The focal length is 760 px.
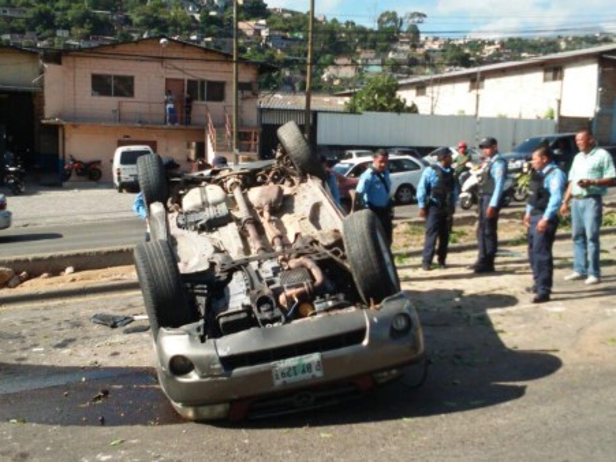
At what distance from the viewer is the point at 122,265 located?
11738mm

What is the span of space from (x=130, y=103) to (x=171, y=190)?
32448 mm

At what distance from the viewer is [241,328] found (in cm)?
525

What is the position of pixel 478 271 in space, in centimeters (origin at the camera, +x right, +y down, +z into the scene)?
(214, 50, 949)

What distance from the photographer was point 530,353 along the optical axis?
633 centimetres

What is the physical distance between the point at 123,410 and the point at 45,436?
1.99ft

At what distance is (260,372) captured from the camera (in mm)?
4869

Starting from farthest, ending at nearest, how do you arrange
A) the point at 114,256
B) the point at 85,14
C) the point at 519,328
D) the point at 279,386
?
the point at 85,14 → the point at 114,256 → the point at 519,328 → the point at 279,386

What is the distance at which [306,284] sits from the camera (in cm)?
554

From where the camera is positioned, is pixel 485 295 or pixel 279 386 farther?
pixel 485 295

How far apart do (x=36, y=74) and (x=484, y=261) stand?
39981 millimetres

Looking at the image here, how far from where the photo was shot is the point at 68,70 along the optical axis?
37.7m

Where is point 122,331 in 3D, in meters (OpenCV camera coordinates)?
(-1.89, 1.02, 7.88)

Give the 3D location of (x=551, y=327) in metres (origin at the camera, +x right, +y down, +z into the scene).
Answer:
(2.26, 0.89, 7.01)

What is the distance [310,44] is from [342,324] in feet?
97.3

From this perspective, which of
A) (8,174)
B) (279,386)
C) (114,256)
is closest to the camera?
(279,386)

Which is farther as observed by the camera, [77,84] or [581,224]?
[77,84]

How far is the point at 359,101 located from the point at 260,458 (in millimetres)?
44172

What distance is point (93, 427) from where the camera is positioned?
5293 millimetres

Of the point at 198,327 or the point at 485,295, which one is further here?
the point at 485,295

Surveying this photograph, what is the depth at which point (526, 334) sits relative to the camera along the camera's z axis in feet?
22.6

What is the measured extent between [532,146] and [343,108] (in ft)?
92.6

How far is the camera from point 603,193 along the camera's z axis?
8.45 metres
